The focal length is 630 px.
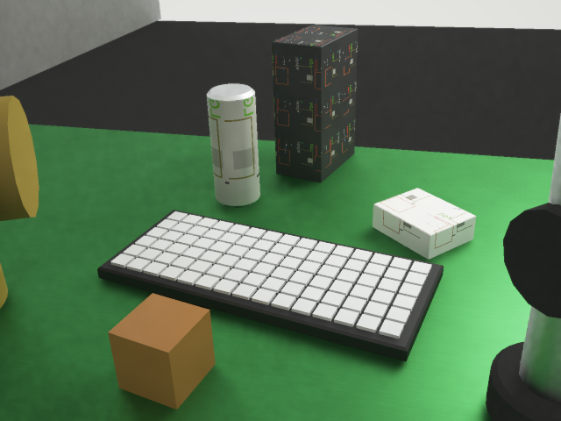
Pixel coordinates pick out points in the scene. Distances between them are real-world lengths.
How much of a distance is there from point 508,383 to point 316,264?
0.707 ft

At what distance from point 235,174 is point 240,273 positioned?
162mm

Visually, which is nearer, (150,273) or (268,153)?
(150,273)

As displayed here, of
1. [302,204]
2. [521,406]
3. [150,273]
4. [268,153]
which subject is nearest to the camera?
[521,406]

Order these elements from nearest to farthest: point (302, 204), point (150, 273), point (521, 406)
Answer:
point (521, 406) < point (150, 273) < point (302, 204)

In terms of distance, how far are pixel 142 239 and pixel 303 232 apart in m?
0.169

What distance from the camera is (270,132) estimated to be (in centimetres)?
287.8

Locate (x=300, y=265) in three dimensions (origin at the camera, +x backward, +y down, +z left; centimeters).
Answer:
(-58.8, 5.2, -1.9)

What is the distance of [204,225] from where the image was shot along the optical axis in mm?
655

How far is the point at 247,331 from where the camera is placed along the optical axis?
527mm

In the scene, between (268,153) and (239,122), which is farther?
(268,153)

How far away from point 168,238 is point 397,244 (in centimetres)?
23.4

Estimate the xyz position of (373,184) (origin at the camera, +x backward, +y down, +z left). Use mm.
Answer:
(-770, -32, -115)

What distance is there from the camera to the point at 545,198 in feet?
2.374

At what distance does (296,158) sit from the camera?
0.780 m

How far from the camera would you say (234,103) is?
665 mm

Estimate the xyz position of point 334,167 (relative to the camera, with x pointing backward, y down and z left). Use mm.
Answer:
(-804, -55, -69)

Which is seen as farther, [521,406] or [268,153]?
[268,153]

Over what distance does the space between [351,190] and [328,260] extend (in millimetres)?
188

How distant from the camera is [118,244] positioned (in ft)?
2.168

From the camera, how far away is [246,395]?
461 mm

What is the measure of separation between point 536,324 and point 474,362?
10.5 cm

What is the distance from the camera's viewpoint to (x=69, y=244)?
26.13 inches
